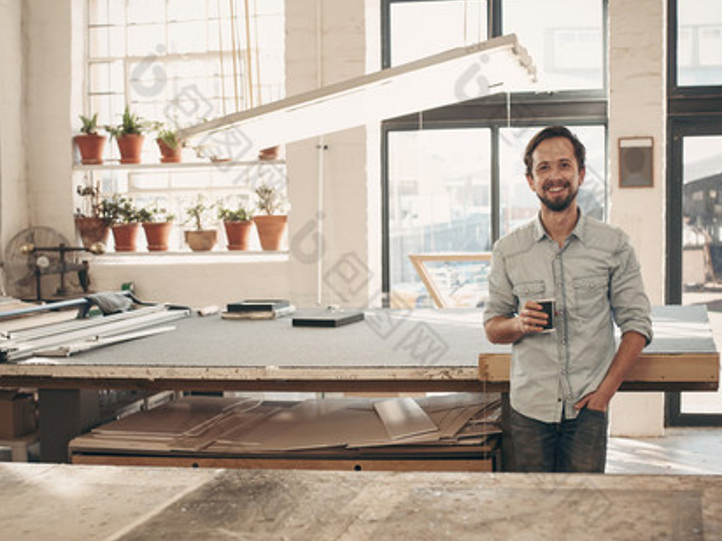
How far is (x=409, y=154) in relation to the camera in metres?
6.67

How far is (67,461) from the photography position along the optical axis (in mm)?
3280

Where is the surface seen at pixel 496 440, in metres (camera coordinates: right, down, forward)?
(0.47, 0.59, 3.19)

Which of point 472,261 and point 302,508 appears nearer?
point 302,508

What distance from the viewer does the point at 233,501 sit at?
1759 millimetres

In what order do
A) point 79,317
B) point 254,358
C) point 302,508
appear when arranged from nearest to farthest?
point 302,508 < point 254,358 < point 79,317

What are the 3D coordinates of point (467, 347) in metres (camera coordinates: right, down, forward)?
(0.38, 0.28, 3.33)

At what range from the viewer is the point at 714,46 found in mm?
6336

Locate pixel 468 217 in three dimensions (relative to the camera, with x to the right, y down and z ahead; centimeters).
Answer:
(77, -38, 662)

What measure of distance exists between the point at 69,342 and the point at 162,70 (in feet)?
12.3

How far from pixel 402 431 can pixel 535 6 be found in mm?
4216

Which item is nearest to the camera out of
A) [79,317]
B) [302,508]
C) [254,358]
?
[302,508]

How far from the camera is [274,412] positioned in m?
3.57

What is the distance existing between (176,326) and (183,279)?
97.6 inches

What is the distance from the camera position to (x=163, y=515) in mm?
1683

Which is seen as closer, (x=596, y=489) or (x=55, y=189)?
(x=596, y=489)

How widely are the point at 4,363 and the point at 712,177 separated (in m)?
5.01

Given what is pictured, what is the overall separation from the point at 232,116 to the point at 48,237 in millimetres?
3780

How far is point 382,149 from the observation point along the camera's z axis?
667cm

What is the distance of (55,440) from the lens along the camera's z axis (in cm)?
334

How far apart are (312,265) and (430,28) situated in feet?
6.15

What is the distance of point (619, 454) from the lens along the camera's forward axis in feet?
18.7
